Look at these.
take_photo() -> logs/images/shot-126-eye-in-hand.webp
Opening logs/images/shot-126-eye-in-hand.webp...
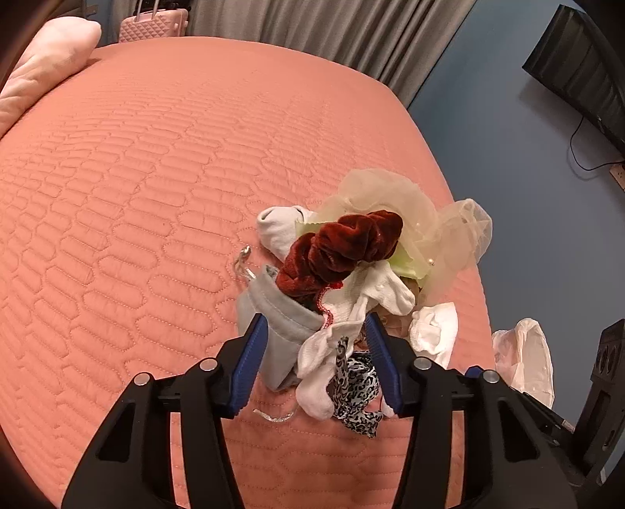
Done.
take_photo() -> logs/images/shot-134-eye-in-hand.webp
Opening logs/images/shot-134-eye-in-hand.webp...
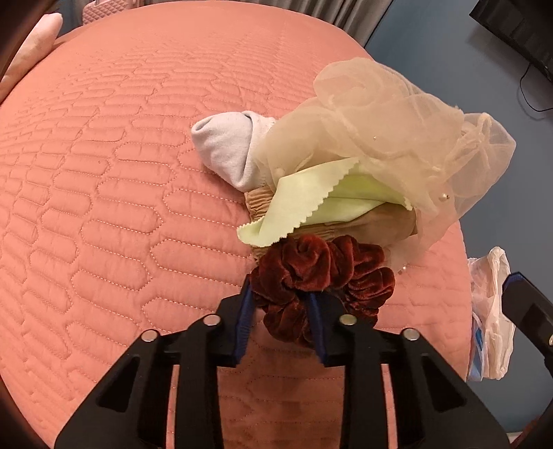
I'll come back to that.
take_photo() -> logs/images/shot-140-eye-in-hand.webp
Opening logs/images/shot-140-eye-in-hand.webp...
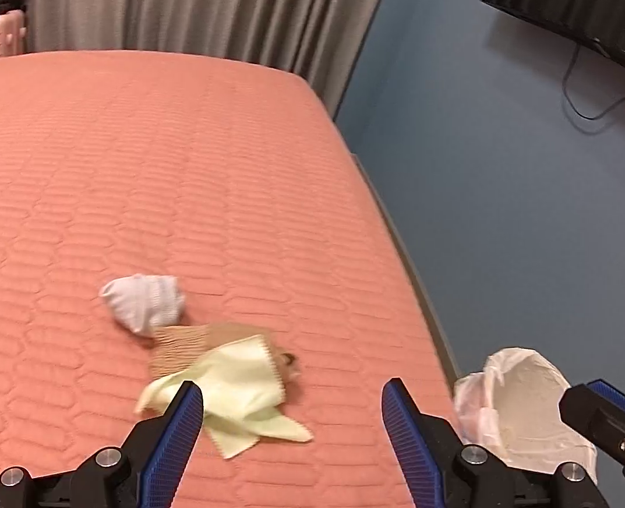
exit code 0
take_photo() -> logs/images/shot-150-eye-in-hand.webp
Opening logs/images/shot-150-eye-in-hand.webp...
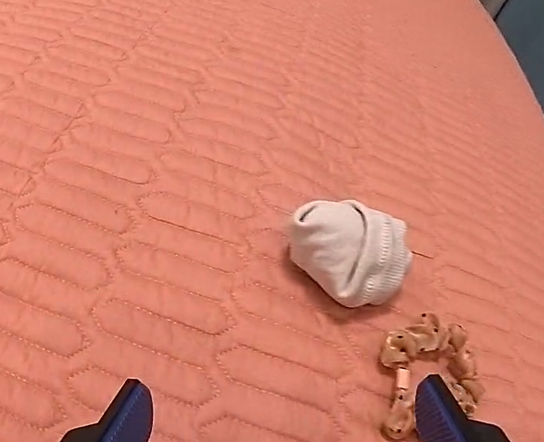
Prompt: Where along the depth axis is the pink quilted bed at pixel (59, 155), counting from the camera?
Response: ~24.4cm

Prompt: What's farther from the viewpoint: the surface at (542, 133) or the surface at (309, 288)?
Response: the surface at (542, 133)

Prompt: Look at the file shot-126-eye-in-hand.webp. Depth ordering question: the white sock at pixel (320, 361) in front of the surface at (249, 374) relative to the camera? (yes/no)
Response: no

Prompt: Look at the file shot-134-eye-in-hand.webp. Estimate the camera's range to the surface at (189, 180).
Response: ~13.7cm

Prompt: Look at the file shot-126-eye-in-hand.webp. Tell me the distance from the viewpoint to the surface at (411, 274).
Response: ~16.7cm

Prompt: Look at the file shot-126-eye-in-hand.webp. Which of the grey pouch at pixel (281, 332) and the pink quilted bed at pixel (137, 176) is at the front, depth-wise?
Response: the grey pouch

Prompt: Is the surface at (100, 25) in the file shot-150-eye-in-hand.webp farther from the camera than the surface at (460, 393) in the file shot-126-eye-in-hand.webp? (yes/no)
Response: yes

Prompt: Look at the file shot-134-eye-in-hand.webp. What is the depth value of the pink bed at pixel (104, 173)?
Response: ~11.8cm

